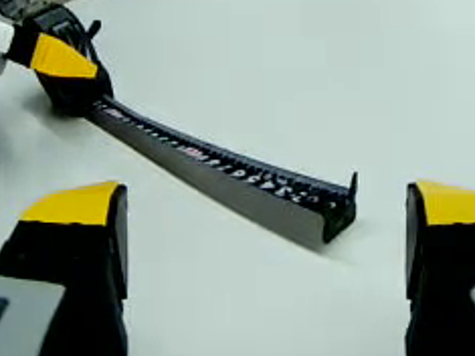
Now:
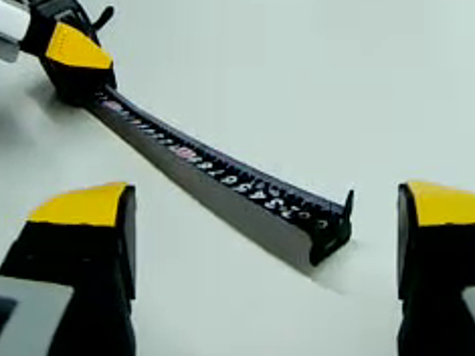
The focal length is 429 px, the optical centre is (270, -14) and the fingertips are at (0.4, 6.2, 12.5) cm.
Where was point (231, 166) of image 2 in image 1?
[238, 162]
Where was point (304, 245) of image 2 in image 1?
[316, 225]
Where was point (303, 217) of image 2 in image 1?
[312, 200]
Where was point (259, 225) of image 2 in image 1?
[269, 211]
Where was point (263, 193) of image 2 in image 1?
[272, 182]
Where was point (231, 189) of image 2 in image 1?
[240, 181]
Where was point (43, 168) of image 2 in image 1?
[47, 174]
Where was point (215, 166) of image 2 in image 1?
[222, 162]
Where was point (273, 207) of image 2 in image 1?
[283, 194]
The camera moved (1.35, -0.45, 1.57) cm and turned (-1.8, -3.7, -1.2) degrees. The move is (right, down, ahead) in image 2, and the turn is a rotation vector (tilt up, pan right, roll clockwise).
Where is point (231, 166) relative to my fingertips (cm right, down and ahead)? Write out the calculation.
Same point in image 1: (238, 162)
Lens distortion: noticeable, but triangulation still works here
Without the rotation = (238, 162) rotated by (1.8, 3.7, 1.2) degrees = (263, 146)
Parallax in x = 263 - 231 = 32 px
Pixels from centre = 263 - 270 = -7 px
Depth = (focal length * move right - pixels from centre * move ahead) / parallax = (429 * 1.35 - (-7) * 1.57) / 32 = (579.15 - (-10.99)) / 32 = 590.14 / 32 = 18.4 cm
Right of the camera ~ -1.8 cm
Down from the camera ~ 8.3 cm
Offset = (right, down, depth) - fingertips = (-1.8, 8.3, 18.4) - (0.4, 6.2, 12.5) = (-2.2, 2.1, 5.9) cm
Between the fingers? no
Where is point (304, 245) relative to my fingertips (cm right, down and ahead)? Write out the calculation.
Same point in image 1: (316, 225)
Lens distortion: noticeable, but triangulation still works here
Without the rotation = (316, 225) rotated by (1.8, 3.7, 1.2) degrees = (338, 211)
Parallax in x = 338 - 304 = 34 px
Pixels from centre = 338 - 270 = 68 px
Depth = (focal length * move right - pixels from centre * move ahead) / parallax = (429 * 1.35 - 68 * 1.57) / 34 = (579.15 - 106.76) / 34 = 472.39 / 34 = 13.9 cm
Right of the camera ~ 1.3 cm
Down from the camera ~ 9.7 cm
Offset = (right, down, depth) - fingertips = (1.3, 9.7, 13.9) - (0.4, 6.2, 12.5) = (0.9, 3.5, 1.4) cm
Between the fingers? no
